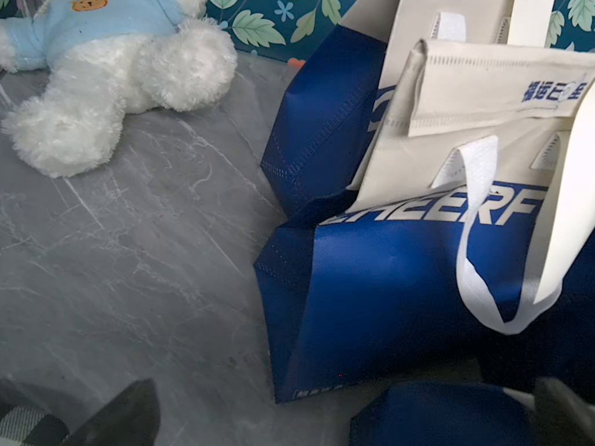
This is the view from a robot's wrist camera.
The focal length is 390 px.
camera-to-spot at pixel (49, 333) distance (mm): 314
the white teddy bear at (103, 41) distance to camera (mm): 380
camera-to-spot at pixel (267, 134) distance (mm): 477
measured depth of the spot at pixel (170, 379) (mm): 309
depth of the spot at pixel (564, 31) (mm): 534
